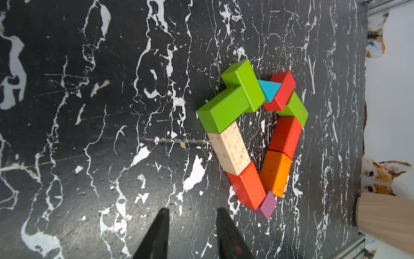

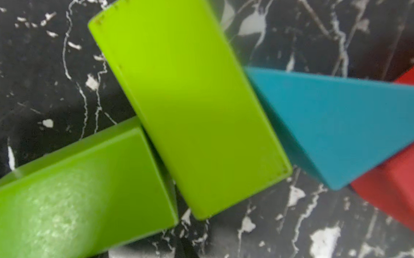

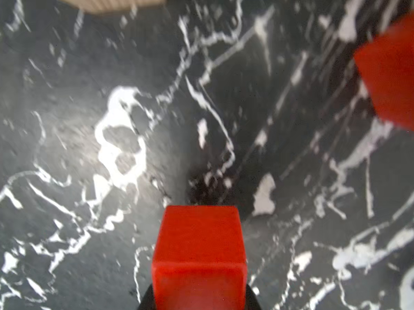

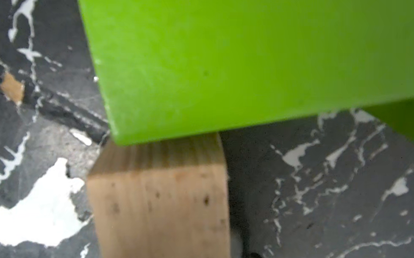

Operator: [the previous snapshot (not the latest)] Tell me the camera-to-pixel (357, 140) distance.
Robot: 4.0 inches
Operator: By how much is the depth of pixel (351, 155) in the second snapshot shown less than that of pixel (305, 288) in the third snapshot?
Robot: 1.9 inches
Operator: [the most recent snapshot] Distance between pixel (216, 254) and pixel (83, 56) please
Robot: 2.4 inches
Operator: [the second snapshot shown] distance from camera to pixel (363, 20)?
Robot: 4.0 inches
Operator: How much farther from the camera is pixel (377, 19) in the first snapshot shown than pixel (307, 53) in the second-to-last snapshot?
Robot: 20.5 inches
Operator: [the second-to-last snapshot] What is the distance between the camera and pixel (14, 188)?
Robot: 4.4 inches
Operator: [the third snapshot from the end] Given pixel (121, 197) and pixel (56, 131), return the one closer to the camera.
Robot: pixel (121, 197)
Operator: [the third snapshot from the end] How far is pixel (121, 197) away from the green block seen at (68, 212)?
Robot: 0.7 inches
